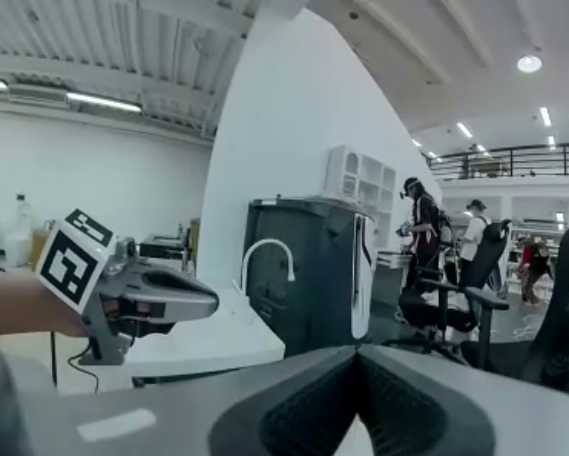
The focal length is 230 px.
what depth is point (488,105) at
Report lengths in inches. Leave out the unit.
151.8
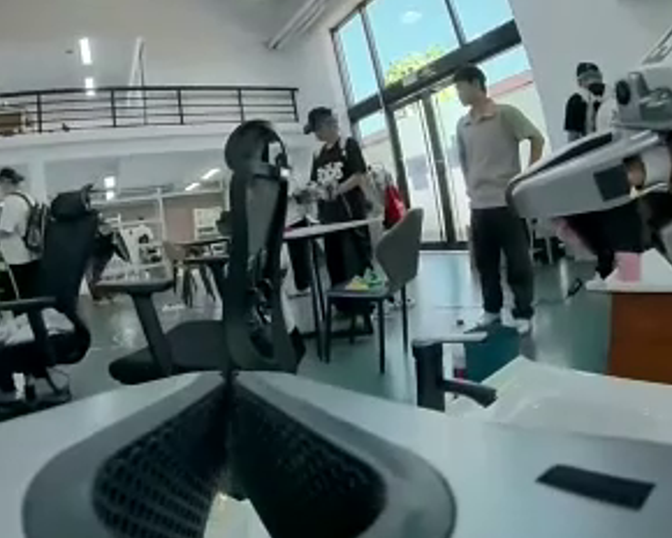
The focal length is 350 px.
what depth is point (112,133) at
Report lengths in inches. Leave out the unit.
169.4
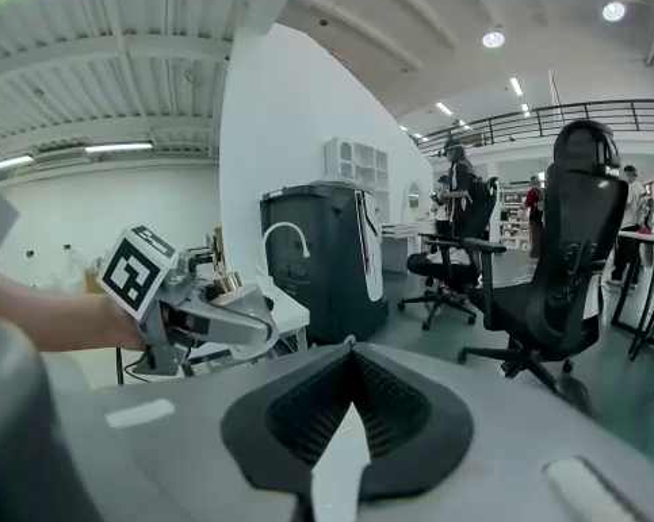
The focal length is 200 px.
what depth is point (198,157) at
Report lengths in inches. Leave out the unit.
139.0
